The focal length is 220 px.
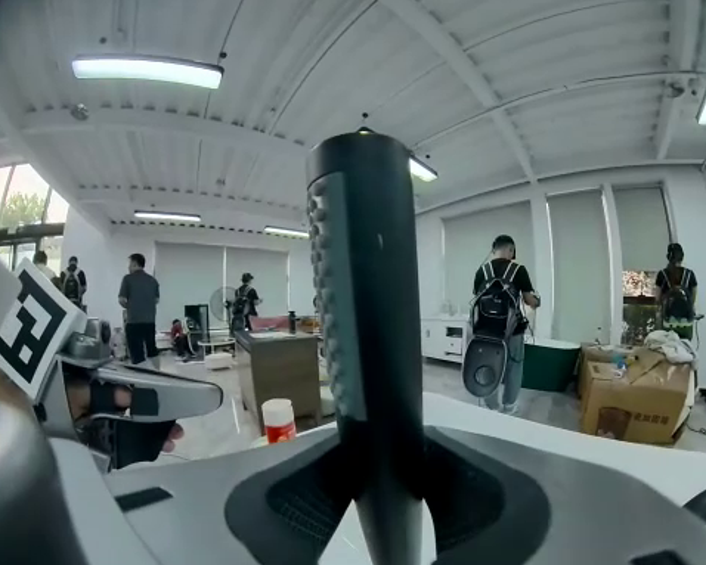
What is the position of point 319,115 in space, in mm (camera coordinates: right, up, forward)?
(-600, 2750, 3343)

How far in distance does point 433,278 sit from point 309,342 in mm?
4707

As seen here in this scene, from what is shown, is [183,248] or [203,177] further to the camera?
[183,248]

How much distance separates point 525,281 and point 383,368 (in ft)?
8.379

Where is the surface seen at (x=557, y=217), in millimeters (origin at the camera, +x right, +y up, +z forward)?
(4321, 1548, 3662)

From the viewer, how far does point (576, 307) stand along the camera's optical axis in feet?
10.588

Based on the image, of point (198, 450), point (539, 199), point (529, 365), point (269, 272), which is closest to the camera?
point (198, 450)

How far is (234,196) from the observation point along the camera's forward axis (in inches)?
238.23

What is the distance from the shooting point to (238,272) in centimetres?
740.8

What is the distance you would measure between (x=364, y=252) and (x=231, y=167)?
589.7 centimetres

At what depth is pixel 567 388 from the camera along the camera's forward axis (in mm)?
2422

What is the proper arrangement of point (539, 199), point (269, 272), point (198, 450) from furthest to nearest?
point (269, 272), point (539, 199), point (198, 450)

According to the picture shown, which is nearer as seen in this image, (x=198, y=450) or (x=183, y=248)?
(x=198, y=450)

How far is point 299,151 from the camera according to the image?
403.3cm

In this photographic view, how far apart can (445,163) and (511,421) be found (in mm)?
4986

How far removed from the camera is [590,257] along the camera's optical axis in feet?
10.138

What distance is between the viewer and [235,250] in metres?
7.449

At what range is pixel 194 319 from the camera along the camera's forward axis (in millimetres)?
6375

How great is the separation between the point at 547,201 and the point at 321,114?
4.874m

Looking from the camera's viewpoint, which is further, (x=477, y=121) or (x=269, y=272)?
(x=269, y=272)

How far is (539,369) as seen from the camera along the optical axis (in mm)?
2650

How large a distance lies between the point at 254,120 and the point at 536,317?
21.547 feet

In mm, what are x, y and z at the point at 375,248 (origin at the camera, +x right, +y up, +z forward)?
(16, 25, 163)
